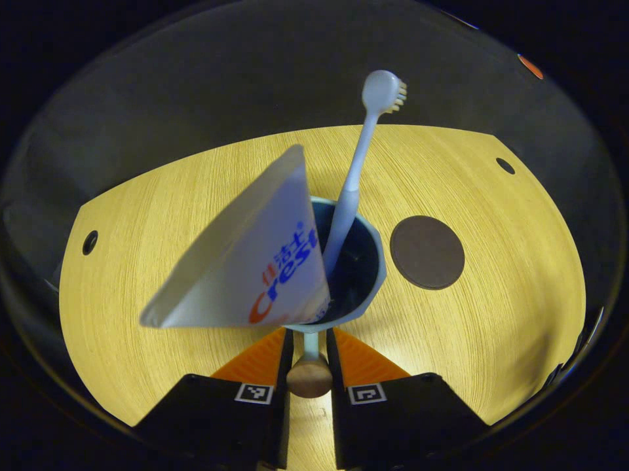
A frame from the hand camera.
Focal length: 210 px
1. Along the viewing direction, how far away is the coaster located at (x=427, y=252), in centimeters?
Depth: 26.5 centimeters.
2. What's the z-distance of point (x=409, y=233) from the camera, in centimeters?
27.9 centimeters or so.
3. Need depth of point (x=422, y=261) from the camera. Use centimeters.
25.7 centimeters.
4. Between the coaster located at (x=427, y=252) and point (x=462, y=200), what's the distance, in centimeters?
Roughly 16.9 centimeters in a straight line.
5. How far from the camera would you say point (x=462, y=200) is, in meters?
About 0.321 meters from the camera.
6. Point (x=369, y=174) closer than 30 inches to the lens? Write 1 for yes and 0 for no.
1
